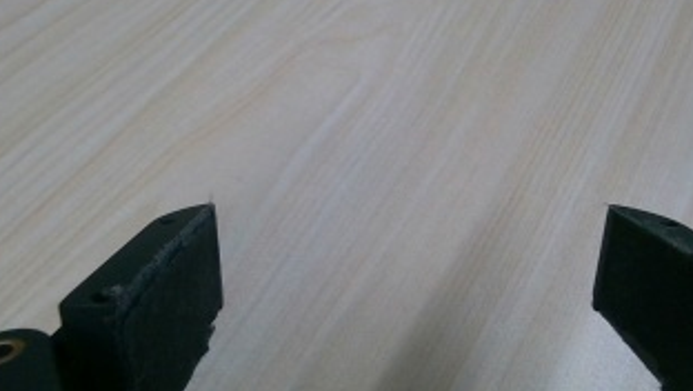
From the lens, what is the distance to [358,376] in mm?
137

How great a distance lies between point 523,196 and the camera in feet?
0.531

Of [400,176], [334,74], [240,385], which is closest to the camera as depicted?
[240,385]

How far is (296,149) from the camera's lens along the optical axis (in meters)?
0.173

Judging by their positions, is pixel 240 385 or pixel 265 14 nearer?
pixel 240 385

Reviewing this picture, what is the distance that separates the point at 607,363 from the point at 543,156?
7.1 cm

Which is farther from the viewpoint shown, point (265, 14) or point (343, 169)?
point (265, 14)

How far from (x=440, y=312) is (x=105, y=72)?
15.6 cm

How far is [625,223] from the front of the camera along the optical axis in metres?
0.085

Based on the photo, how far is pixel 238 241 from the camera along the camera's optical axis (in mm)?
157

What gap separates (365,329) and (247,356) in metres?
0.035

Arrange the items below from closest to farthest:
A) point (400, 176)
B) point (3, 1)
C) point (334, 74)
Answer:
point (400, 176), point (334, 74), point (3, 1)

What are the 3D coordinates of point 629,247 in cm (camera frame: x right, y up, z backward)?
(5.1, -0.9, -8.4)

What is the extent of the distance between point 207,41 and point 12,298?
11.5 centimetres

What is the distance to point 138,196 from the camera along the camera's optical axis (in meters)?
0.166

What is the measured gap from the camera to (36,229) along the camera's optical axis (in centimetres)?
16.1

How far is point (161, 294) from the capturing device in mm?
74

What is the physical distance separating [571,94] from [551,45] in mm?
25

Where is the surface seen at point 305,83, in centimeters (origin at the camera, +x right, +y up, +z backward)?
(-1.6, 4.3, -18.7)

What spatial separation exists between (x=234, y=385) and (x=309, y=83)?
110mm

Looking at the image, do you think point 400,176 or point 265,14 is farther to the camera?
point 265,14

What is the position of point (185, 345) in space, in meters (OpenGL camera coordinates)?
(-0.027, -0.025, -0.082)

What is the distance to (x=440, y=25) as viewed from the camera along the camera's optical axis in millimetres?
199
